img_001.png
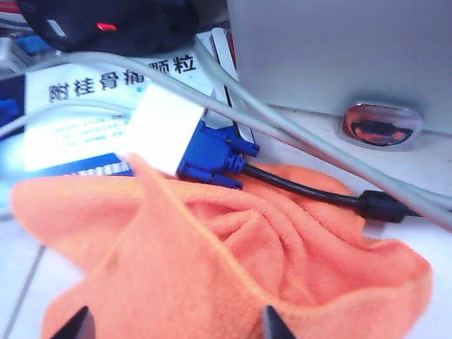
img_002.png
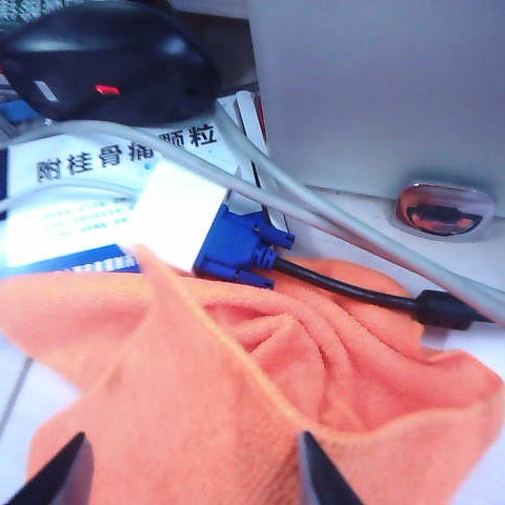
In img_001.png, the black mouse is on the left.
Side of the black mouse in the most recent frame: left.
